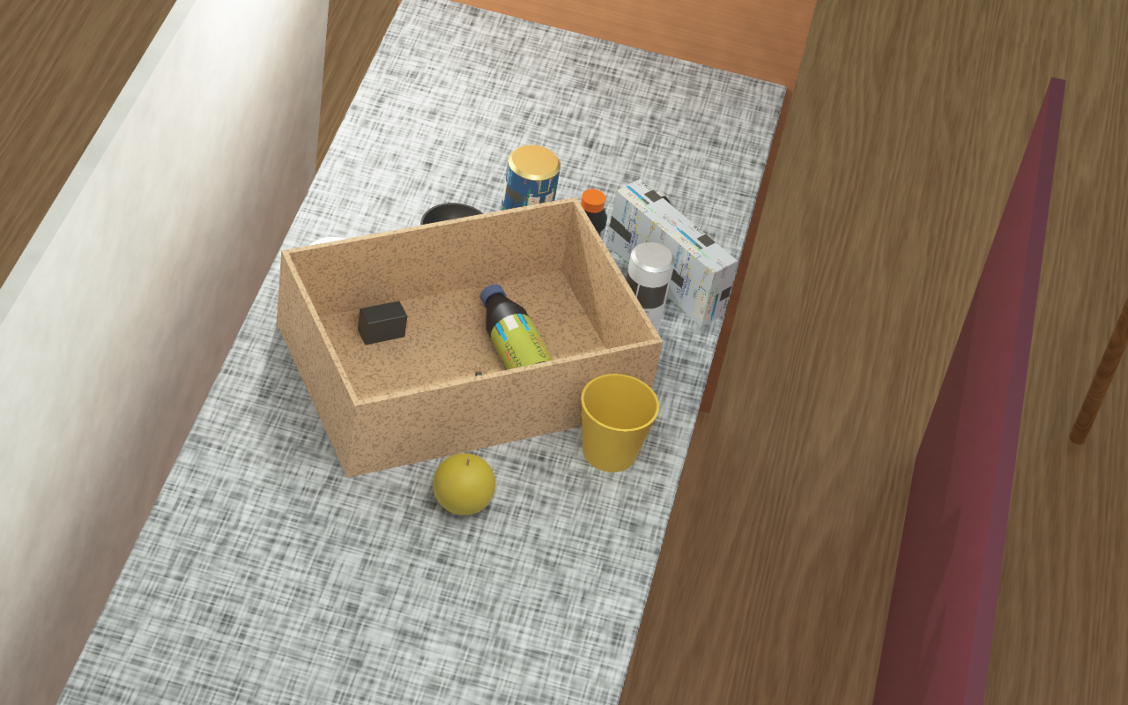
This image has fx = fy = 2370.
What is the true 3D distance from the box near (687,244) to the cup near (616,420)?
1 ft
Can you tell how far the cup near (616,420) is from the camera?
Roughly 9 ft.
which one closer to camera, the block near (382,322) or the point at (958,348)?
Should be the block near (382,322).
